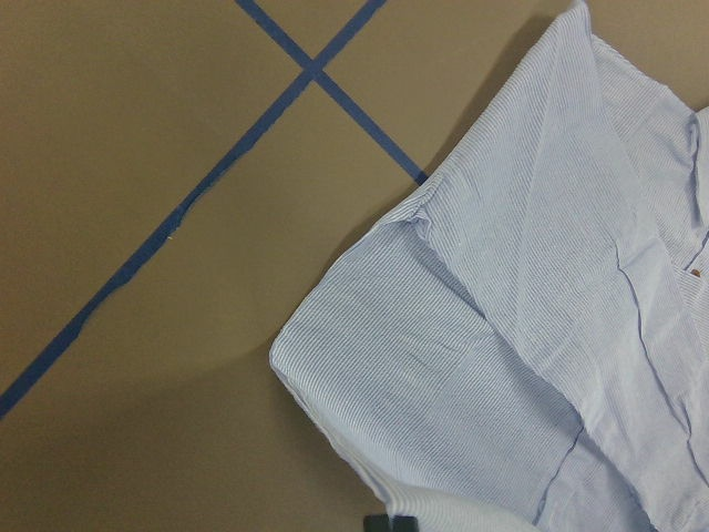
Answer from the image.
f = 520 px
- Distance, pixel (365, 217) to pixel (168, 289) in millimeters?
- Roughly 147 mm.
- What's the range from the camera to pixel (351, 133) in millimeters?
- Roughly 380 mm.
- Report the depth value at pixel (534, 262). (in millimeters)
- Roughly 429 mm.
- please estimate depth for pixel (365, 217)
(in millimeters)
- Roughly 383 mm.
- Calculate the distance from pixel (95, 362) to pixel (351, 133). (in millimeters)
- Roughly 234 mm.
- How far off is pixel (91, 361) from pixel (337, 57) in millimeters?
- Roughly 268 mm.
